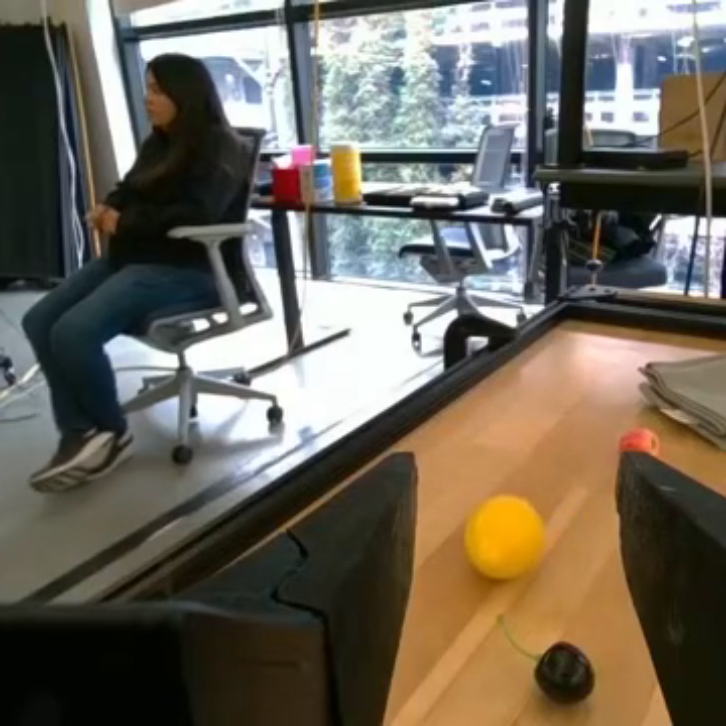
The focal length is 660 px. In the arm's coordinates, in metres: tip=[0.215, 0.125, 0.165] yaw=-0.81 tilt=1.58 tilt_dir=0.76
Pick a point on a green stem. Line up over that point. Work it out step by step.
Green stem: at (521, 648)
Going straight down, the gripper lands: below the image
Error right in the image ≈ 0.017 m
Error up in the image ≈ 0.156 m
Image right, in the arm's axes = (cos(yaw), sin(yaw)) = (cos(-0.81), sin(-0.81)) = (0.689, -0.724)
Image up, in the arm's axes = (-sin(yaw), cos(yaw)) = (0.724, 0.689)
Move = error right × image right + error up × image up = 0.017 × (0.689, -0.724) + 0.156 × (0.724, 0.689) = (0.125, 0.095) m
Goal = tip + move = (0.215, 0.125) + (0.125, 0.095) = (0.340, 0.220) m
Length of the move = √(0.125² + 0.095²) = 0.157 m
Lined up before moving (within 0.02 m)? 0.157 ≥ 0.02, so no
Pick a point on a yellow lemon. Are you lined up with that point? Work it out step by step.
Yellow lemon: at (507, 527)
Going straight down, the gripper lands: below the image
Error right in the image ≈ 0.013 m
Error up in the image ≈ 0.208 m
Image right, in the arm's axes = (cos(yaw), sin(yaw)) = (cos(-0.81), sin(-0.81)) = (0.689, -0.724)
Image up, in the arm's axes = (-sin(yaw), cos(yaw)) = (0.724, 0.689)
Move = error right × image right + error up × image up = 0.013 × (0.689, -0.724) + 0.208 × (0.724, 0.689) = (0.160, 0.134) m
Goal = tip + move = (0.215, 0.125) + (0.160, 0.134) = (0.375, 0.259) m
Length of the move = √(0.160² + 0.134²) = 0.209 m
Lined up (within 0.02 m)? 0.209 ≥ 0.02, so no
